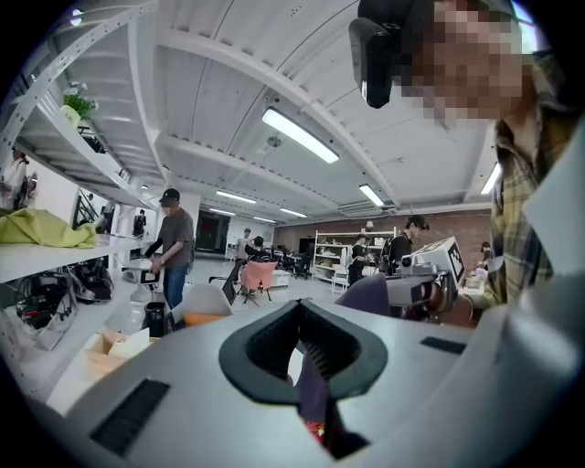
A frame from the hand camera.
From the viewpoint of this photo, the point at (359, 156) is 1.91 m away.
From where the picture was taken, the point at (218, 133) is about 1.87 m away.
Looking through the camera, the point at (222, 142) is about 2.09 m away.
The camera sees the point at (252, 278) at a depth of 2.51 m.
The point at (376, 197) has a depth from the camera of 2.89 m.
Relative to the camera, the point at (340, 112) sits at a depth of 1.39 m.
